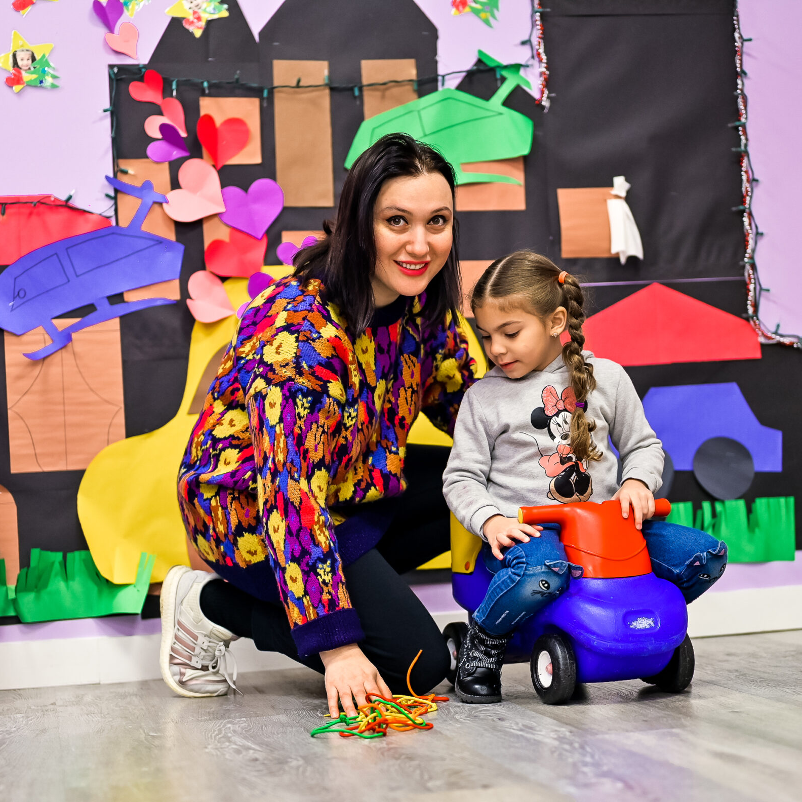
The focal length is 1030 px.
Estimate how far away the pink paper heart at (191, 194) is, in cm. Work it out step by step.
Endpoints: (193, 158), (193, 220)
Real size ≈ 14.0 cm
Size in the image = 220 - 158 = 62 px
Depth = focal length × real size / size in the image = 1030 × 14.0 / 62 = 232.6 cm
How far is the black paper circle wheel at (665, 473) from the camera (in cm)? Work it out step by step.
Endpoints: (667, 453), (655, 498)
Real size ≈ 11.0 cm
Size in the image = √((667 - 655)² + (498 - 453)²) = 47 px
Depth = focal length × real size / size in the image = 1030 × 11.0 / 47 = 241.1 cm
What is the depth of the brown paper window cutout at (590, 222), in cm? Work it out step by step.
Endpoints: (586, 188), (586, 258)
Real size ≈ 16.8 cm
Size in the image = 258 - 188 = 70 px
Depth = focal length × real size / size in the image = 1030 × 16.8 / 70 = 247.2 cm
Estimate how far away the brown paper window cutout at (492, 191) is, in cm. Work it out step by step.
Endpoints: (455, 190), (525, 190)
Real size ≈ 16.5 cm
Size in the image = 525 - 455 = 70 px
Depth = focal length × real size / size in the image = 1030 × 16.5 / 70 = 242.8 cm
